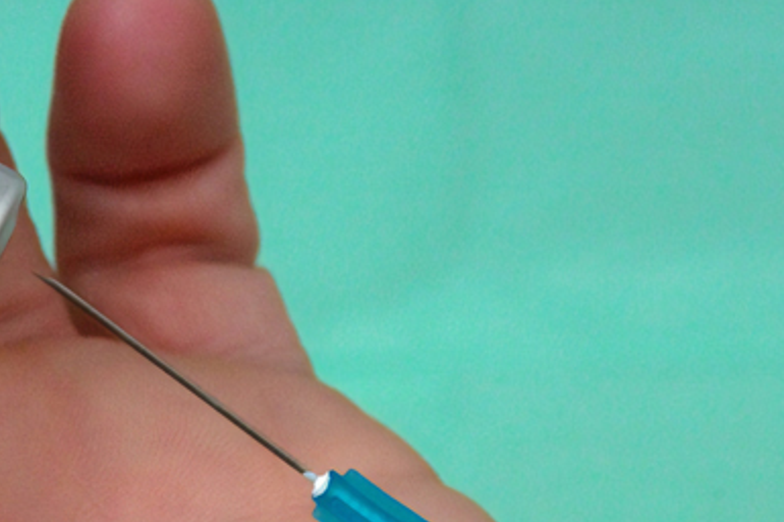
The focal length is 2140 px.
**Quick one: depth of the needle?
a. 30 cm
b. 16 cm**
b. 16 cm

